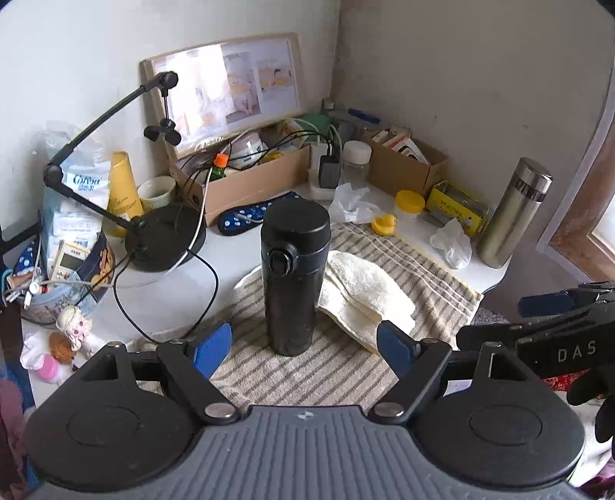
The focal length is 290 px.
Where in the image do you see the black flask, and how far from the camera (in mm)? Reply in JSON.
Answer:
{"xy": [293, 275], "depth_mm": 250}

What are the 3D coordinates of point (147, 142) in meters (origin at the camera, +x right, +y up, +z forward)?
(-0.334, 0.243, 0.515)

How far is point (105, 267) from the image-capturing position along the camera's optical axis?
410 mm

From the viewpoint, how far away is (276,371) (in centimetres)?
35.3

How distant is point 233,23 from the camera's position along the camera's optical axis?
1.524 ft

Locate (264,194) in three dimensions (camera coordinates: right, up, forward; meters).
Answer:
(-0.085, 0.133, 0.601)

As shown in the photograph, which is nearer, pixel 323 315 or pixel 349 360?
pixel 349 360

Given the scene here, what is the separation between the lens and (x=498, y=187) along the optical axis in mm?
558

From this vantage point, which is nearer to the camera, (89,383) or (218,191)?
(89,383)

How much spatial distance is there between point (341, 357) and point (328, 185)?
37.5 centimetres

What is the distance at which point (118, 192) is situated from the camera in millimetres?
447

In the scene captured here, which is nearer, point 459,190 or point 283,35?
point 283,35

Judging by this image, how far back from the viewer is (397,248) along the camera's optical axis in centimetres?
53.6

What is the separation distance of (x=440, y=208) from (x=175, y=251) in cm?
55.7

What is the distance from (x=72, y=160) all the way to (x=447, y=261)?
0.67 m

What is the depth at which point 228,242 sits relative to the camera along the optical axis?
1.706ft

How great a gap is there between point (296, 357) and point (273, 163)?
38.2 centimetres

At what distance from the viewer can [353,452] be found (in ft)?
0.15
